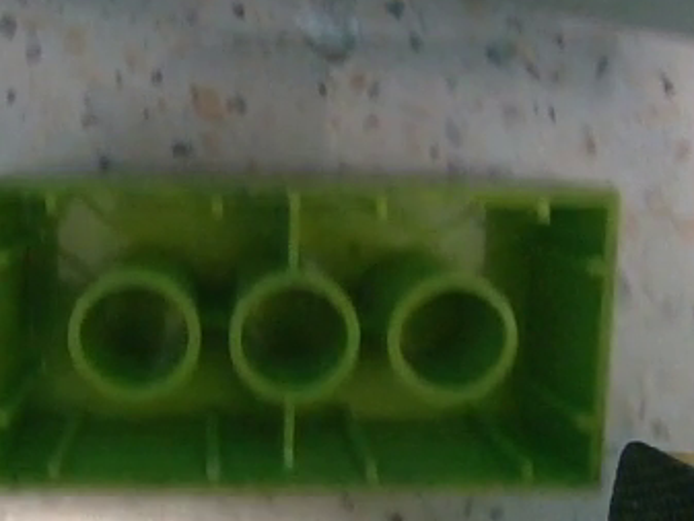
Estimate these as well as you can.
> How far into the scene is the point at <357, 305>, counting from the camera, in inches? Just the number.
3.8
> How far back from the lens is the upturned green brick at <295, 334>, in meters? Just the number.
0.096
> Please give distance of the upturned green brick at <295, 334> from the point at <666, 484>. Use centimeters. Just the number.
4.2
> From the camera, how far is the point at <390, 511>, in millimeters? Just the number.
110
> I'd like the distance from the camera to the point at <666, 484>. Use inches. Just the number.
3.6
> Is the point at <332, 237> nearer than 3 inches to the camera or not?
no
